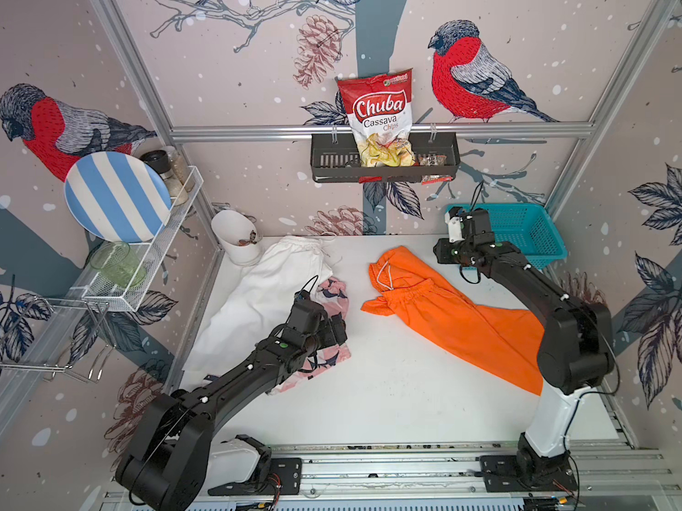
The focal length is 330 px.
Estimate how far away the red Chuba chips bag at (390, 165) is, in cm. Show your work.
Edge pixels: (363, 166), (416, 164)
Real size ≈ 14.6 cm
Size in the image = √((416 − 363)² + (166 − 164)²) = 53 px
Distance = focal length × real size / size in the image = 330 × 14.6 / 53 = 90.9 cm
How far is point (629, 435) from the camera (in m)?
0.842
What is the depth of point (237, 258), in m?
1.145
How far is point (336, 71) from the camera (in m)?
0.864
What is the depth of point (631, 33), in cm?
78.3
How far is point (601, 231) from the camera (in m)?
0.949
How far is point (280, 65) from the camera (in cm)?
83.9
